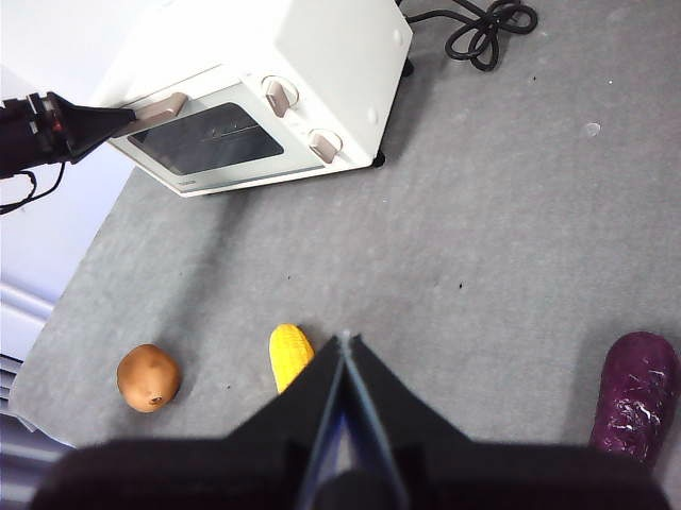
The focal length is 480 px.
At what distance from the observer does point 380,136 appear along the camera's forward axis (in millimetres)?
538

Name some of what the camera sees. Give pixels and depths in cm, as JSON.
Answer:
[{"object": "dark grey worktop", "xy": [479, 243], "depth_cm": 43.7}]

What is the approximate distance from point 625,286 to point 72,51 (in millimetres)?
1215

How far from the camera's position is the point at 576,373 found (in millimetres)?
341

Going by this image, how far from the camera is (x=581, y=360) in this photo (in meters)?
0.34

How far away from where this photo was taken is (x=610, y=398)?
0.29 metres

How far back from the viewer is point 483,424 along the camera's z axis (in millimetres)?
359

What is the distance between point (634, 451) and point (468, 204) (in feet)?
0.84

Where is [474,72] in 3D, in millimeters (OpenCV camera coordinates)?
(143, -208, 553)

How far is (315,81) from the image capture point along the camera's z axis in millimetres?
452

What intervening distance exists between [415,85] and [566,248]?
1.015 feet

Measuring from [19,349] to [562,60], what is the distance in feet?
5.19

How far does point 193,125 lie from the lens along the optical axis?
1.828 feet

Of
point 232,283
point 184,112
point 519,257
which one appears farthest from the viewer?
point 232,283

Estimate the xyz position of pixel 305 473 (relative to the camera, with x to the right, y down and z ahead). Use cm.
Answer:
(-0.6, 3.3, 7.2)

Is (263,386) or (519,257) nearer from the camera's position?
(519,257)

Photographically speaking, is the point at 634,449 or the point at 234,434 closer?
the point at 234,434

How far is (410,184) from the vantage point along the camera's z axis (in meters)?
0.52
